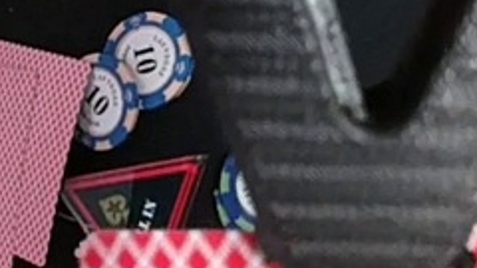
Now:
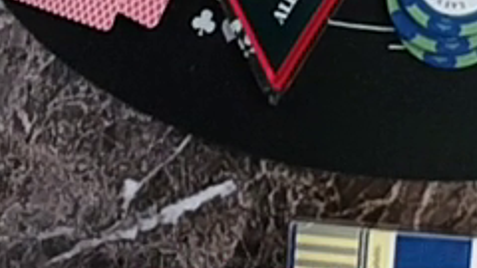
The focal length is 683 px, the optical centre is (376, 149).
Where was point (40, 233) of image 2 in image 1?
out of view
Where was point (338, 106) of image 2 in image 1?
out of view
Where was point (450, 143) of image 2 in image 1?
out of view
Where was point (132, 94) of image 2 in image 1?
out of view
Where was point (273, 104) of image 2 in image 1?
out of view
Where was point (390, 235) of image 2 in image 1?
out of view
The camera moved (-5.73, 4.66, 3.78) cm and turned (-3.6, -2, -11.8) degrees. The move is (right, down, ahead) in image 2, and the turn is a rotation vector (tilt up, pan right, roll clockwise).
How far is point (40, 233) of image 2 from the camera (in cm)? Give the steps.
Match in image 1: out of view, so can't triangulate
Depth by eye ≈ 24.6 cm
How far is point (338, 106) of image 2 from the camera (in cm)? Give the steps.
Match in image 1: out of view, so can't triangulate
Depth by eye ≈ 23.0 cm
